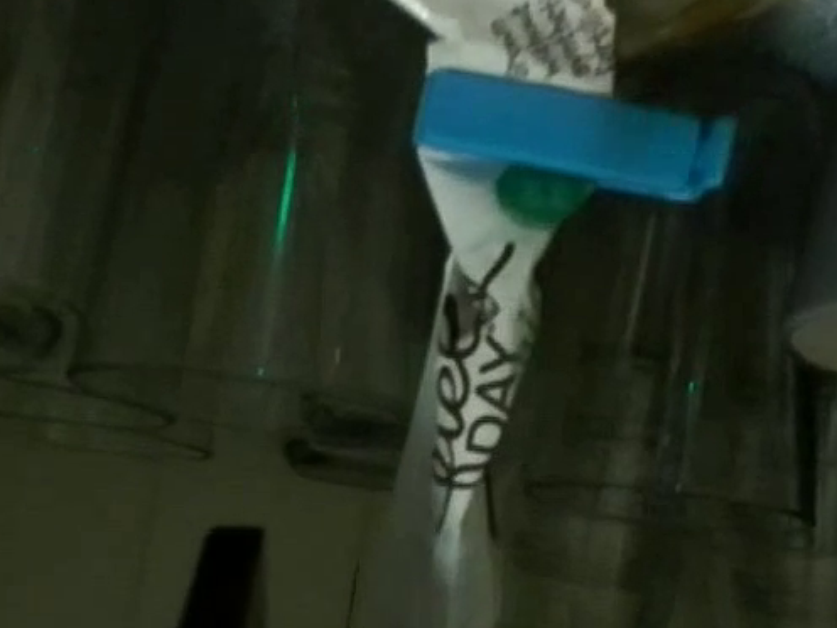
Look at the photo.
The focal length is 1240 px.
The camera is separated from the blue clip by 0.22 m.
A ruler laid along the blue clip would read about 0.06 m.
